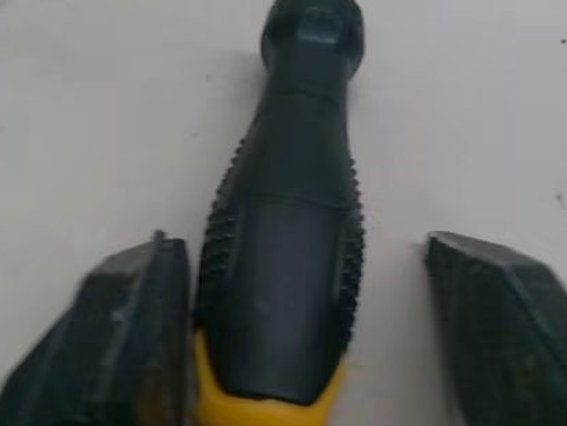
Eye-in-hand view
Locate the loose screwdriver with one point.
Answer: [285, 199]
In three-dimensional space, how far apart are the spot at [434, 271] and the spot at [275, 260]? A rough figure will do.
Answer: 3 cm
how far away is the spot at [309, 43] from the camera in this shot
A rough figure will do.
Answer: 11 cm
